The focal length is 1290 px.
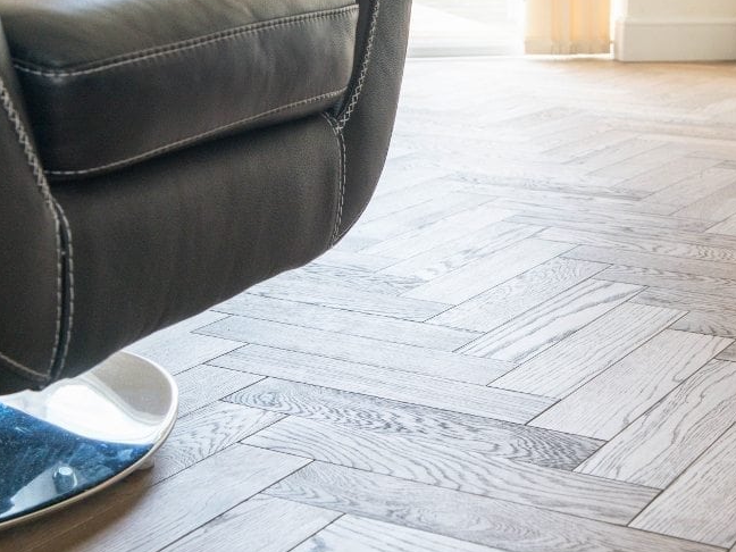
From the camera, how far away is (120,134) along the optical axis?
0.94m

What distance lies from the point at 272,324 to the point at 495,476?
52 cm

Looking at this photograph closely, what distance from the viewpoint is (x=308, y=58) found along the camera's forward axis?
1118mm

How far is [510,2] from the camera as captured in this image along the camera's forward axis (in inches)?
177

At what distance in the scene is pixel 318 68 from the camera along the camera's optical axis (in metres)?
1.14

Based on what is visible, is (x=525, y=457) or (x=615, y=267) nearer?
(x=525, y=457)

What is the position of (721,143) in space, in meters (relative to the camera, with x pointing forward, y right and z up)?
(2.65, 0.74, 0.28)

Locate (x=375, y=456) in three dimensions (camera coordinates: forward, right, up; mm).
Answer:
(1171, 7, -163)

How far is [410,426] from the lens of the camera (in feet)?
4.05

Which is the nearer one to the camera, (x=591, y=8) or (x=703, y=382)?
(x=703, y=382)

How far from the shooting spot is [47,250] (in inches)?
36.1

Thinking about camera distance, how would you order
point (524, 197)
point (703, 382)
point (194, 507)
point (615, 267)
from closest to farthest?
point (194, 507) → point (703, 382) → point (615, 267) → point (524, 197)

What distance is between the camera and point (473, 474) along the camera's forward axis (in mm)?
1123

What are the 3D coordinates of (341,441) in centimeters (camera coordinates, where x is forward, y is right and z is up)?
(120, -2, -15)

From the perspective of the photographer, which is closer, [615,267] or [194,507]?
[194,507]

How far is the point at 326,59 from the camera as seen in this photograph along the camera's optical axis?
1.15m

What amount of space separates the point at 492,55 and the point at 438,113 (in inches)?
51.0

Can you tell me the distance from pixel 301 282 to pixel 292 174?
0.60m

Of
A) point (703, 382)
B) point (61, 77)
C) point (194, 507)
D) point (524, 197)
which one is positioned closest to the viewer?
point (61, 77)

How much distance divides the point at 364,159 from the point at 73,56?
0.41m

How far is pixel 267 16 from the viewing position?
107 centimetres

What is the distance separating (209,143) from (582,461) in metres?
0.43

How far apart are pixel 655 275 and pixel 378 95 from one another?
2.01ft
